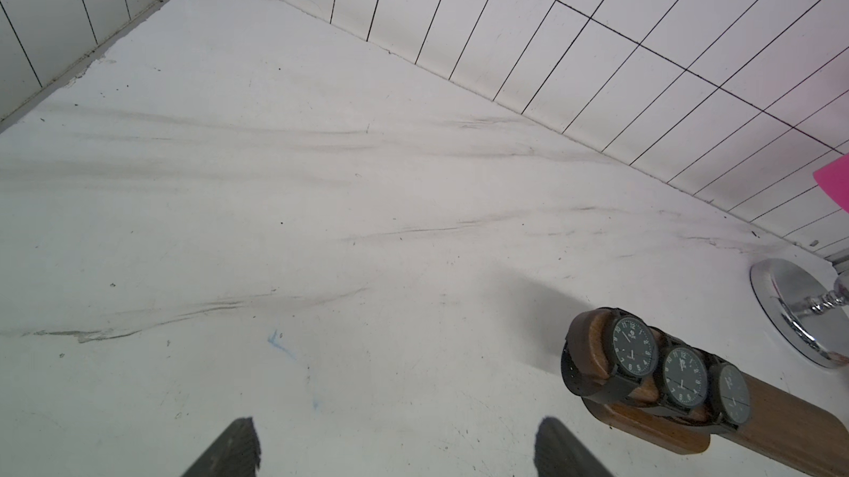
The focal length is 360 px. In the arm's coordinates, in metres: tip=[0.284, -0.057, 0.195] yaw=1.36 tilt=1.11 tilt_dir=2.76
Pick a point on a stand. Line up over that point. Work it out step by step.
Stand: at (795, 435)
Where the gripper would land: (299, 474)
Gap right in the picture ≈ 0.357 m
Gap up in the picture ≈ 0.024 m
Picture right, in the arm's axes = (cos(yaw), sin(yaw)) = (cos(1.36), sin(1.36)) = (0.209, 0.978)
Picture up, in the arm's axes = (-sin(yaw), cos(yaw)) = (-0.978, 0.209)
Move = gap right · picture right + gap up · picture up = 0.357 · (0.209, 0.978) + 0.024 · (-0.978, 0.209) = (0.051, 0.354) m
New position = tip + move = (0.284, -0.057) + (0.051, 0.354) = (0.335, 0.297) m
Distance to move = √(0.051² + 0.354²) = 0.358 m
Lined up already (within 0.02 m)? 0.358 ≥ 0.02, so no
